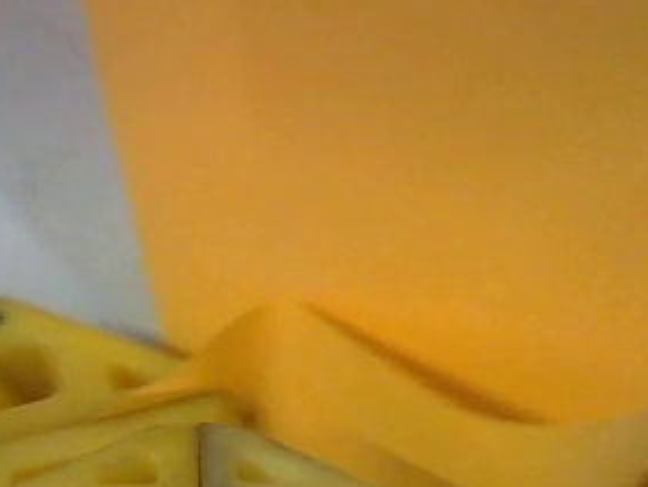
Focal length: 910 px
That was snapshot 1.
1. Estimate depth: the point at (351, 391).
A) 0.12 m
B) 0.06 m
A
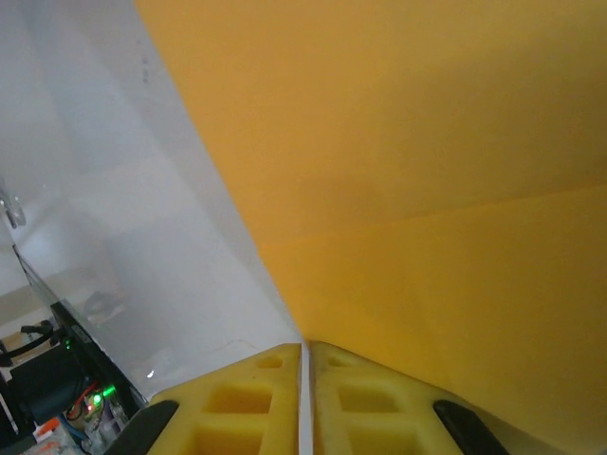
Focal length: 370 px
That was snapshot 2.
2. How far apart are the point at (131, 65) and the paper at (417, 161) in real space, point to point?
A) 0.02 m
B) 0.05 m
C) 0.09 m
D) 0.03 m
C
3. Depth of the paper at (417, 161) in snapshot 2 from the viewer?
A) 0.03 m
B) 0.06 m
B
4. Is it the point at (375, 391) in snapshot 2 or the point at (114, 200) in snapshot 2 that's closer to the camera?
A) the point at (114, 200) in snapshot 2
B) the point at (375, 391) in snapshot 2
B
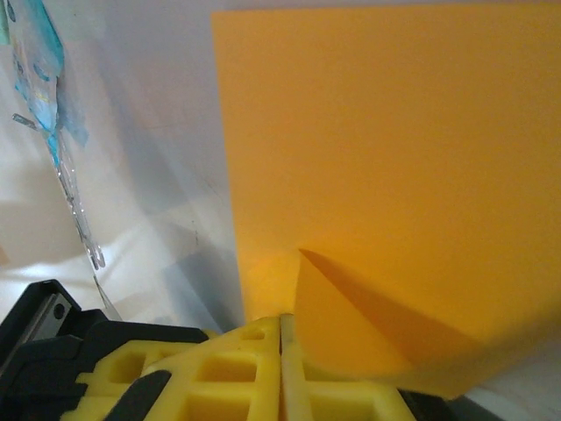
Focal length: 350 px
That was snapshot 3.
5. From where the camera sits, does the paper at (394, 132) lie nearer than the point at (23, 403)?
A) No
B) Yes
B
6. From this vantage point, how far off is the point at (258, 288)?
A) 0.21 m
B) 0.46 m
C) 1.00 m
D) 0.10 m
D
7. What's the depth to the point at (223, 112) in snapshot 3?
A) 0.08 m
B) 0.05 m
A
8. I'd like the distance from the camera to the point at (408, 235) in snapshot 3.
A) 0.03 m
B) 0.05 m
B
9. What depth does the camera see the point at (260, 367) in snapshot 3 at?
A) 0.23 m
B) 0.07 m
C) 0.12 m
B
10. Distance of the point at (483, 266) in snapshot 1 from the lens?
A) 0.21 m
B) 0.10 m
B
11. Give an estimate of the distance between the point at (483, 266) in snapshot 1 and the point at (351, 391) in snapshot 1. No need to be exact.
0.03 m
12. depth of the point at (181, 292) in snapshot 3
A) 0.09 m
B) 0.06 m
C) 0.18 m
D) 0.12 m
C
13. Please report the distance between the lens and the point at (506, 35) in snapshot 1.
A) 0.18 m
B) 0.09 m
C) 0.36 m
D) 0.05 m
B
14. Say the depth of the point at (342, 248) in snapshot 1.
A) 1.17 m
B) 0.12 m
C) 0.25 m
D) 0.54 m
B
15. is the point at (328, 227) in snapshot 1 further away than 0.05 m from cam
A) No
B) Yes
B
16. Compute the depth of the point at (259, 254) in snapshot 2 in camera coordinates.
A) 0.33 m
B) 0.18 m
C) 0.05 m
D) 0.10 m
D
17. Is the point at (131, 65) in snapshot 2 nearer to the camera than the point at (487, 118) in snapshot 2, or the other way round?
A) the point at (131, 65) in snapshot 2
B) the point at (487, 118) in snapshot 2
B
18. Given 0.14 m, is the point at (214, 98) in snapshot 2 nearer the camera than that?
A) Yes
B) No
A
